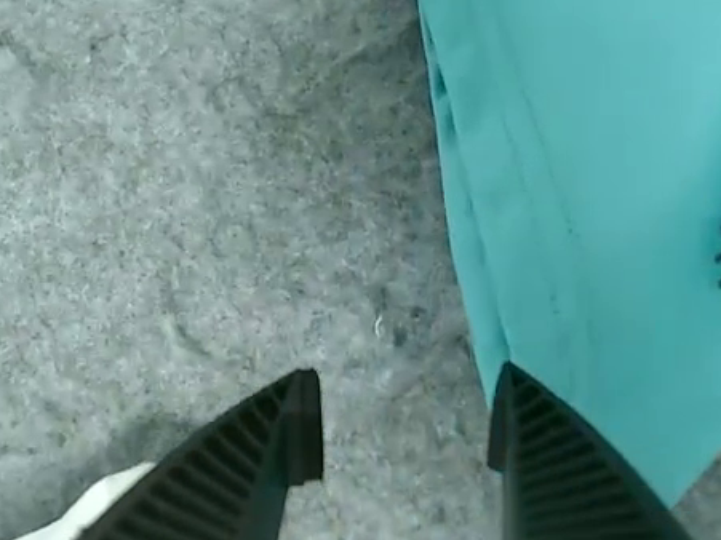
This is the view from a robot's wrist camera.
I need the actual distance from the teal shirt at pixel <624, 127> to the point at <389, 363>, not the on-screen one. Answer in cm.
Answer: It comes to 8.4 centimetres.
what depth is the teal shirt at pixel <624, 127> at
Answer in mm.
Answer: 176 millimetres or so.
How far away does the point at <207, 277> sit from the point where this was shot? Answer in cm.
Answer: It's 19.5 centimetres away.
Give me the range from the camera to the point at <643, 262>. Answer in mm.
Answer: The depth is 179 millimetres.
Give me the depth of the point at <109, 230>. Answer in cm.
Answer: I'd say 19.7 centimetres.
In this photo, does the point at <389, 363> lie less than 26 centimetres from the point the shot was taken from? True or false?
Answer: true
